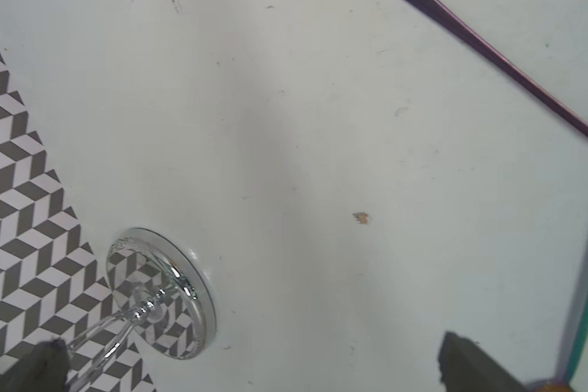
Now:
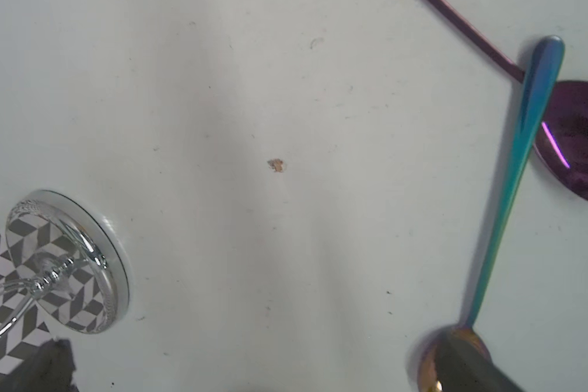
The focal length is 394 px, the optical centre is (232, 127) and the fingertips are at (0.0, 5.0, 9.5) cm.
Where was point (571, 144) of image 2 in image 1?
out of view
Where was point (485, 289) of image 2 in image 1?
[583, 347]
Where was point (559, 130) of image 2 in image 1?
out of view
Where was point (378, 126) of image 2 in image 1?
[464, 187]
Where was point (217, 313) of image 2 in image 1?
[302, 349]
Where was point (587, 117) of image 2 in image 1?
out of view
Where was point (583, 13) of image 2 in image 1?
out of view
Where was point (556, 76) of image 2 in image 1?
out of view
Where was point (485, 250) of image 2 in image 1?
[581, 311]
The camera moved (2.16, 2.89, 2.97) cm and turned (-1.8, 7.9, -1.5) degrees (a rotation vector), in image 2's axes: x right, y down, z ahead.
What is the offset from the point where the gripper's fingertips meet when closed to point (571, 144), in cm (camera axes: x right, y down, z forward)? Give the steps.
Match in image 1: out of view, so can't triangulate
Depth ≈ 16.7 cm
Right of the camera = (x − centre x) × depth / focal length = (571 − 232) × 16.7 / 394 = 14.4 cm
Down from the camera = (y − centre y) × depth / focal length = (144 − 127) × 16.7 / 394 = 0.7 cm
Offset = (right, down, depth) − fingertips = (14.4, 0.7, 16.7) − (0.0, 5.0, 9.5) = (14.4, -4.3, 7.2) cm
Between the fingers? no
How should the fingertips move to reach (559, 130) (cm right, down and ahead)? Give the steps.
Match in image 1: out of view, so can't triangulate
Depth ≈ 16.9 cm
Right of the camera = (x − centre x) × depth / focal length = (559 − 232) × 16.9 / 394 = 14.0 cm
Down from the camera = (y − centre y) × depth / focal length = (130 − 127) × 16.9 / 394 = 0.1 cm
Offset = (right, down, depth) − fingertips = (14.0, 0.1, 16.9) − (0.0, 5.0, 9.5) = (14.0, -4.9, 7.4) cm
Between the fingers? no
